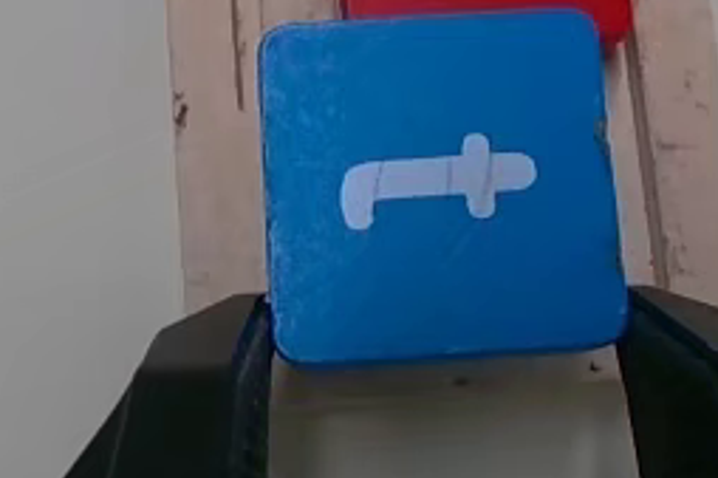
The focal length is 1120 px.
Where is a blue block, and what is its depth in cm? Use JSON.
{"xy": [436, 145], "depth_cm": 9.6}
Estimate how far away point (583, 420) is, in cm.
11.6
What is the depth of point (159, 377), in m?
0.080
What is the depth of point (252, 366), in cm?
8.7
